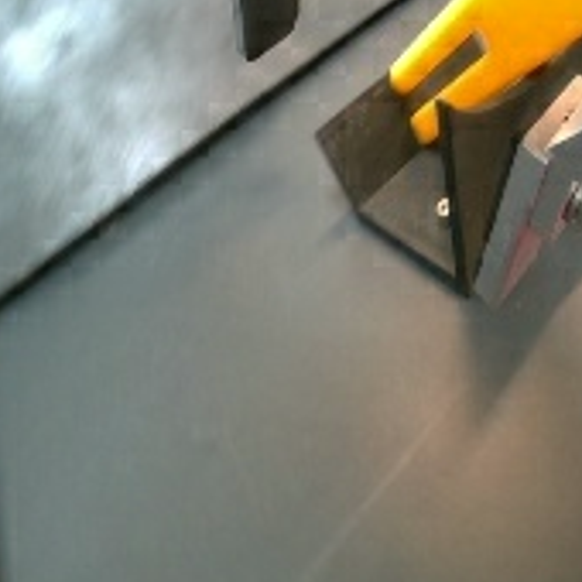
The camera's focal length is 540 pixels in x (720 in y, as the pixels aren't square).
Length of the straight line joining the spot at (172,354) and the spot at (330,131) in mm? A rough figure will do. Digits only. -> 121
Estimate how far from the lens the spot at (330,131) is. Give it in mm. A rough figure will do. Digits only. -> 290
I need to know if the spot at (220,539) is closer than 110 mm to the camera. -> no
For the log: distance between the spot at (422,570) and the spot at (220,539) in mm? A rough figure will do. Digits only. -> 77
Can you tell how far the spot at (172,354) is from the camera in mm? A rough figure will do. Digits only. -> 281
